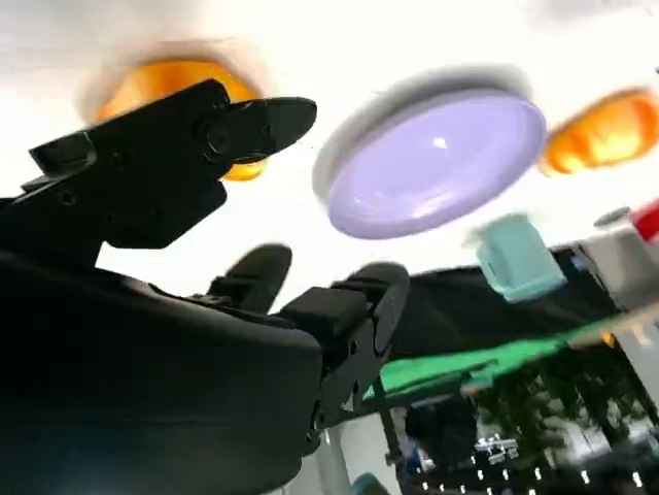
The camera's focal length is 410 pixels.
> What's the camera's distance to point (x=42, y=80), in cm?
Depth: 20.1 cm.
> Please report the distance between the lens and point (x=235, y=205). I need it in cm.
Looks like 34.2 cm.
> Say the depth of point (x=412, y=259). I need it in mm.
That's 570 mm.
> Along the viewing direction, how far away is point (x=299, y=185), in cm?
Its depth is about 34.2 cm.
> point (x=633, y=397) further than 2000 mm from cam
yes
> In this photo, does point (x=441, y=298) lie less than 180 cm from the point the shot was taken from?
yes
